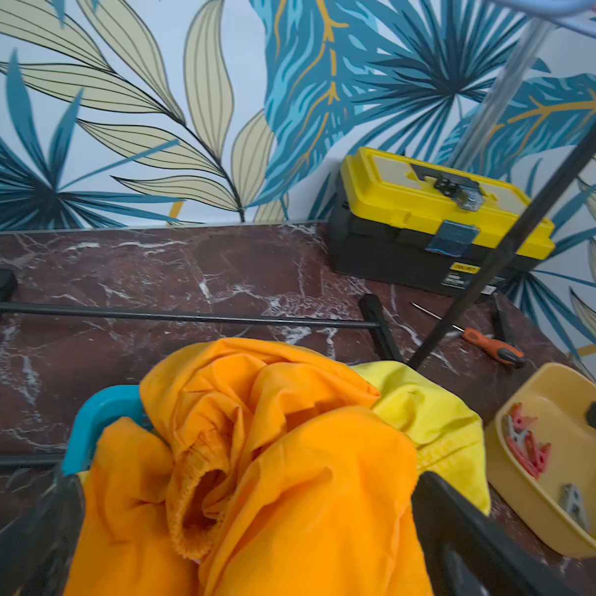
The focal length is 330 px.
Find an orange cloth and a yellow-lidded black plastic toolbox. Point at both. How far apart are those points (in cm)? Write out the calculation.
Orange cloth: at (267, 503), depth ≈ 22.3 cm
Yellow-lidded black plastic toolbox: at (420, 218), depth ≈ 54.3 cm
Gap across the image ≈ 36.5 cm
Depth gap = 54.3 − 22.3 = 32.0 cm
Total distance = √(gap across the image² + depth gap²) = √(36.5² + 32.0²) = 48.5 cm
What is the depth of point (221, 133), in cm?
59.3
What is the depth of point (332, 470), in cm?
23.4
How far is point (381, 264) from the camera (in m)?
0.63
